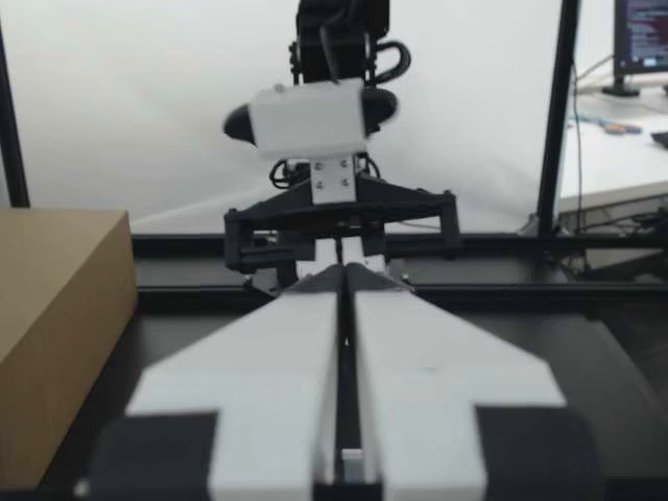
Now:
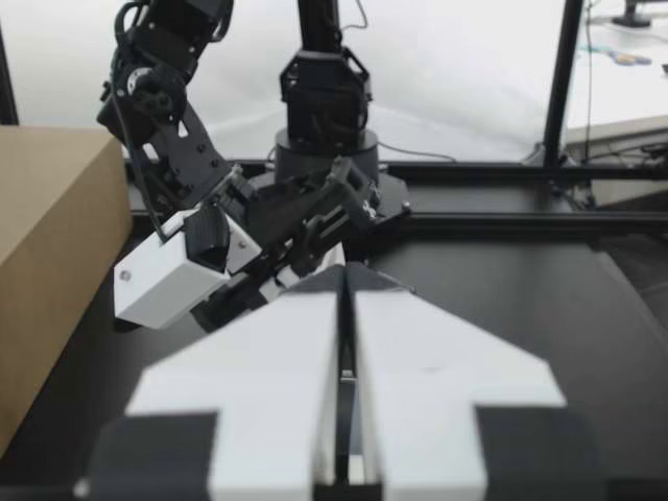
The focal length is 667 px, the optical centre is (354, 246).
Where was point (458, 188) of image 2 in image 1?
[456, 259]
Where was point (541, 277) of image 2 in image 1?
[539, 347]
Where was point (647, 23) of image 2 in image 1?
[636, 92]
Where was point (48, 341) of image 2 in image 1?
[55, 420]
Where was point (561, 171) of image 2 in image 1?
[555, 241]
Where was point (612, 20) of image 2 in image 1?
[601, 90]
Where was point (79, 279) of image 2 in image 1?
[87, 356]
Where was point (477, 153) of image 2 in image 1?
[474, 224]
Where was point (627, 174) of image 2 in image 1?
[619, 243]
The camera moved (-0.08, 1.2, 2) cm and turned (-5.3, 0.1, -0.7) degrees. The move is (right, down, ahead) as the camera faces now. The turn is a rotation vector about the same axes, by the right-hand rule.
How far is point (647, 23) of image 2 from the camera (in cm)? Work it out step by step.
Same point in image 1: (636, 92)
Lens distortion: small
With the camera's turn undone = (636, 92) rotated by (5.3, -0.1, 0.7) degrees = (644, 29)
Parallax in y = 29 - 23 = 6 px, too small to triangulate
Depth: about 176.5 cm
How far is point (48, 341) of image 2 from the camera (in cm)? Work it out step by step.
Same point in image 1: (55, 420)
Lens distortion: small
With the camera's turn undone = (55, 420) rotated by (5.3, -0.1, 0.7) degrees = (58, 352)
Parallax in y = 352 - 341 = 11 px
Pixels from centre = 352 - 246 = 106 px
Depth = (focal length * move down - pixels from centre * move ahead) / parallax = (667 * 1.2 - 106 * 2) / 11 = (800.4 - 212) / 11 = 588.4 / 11 = 53.5 cm
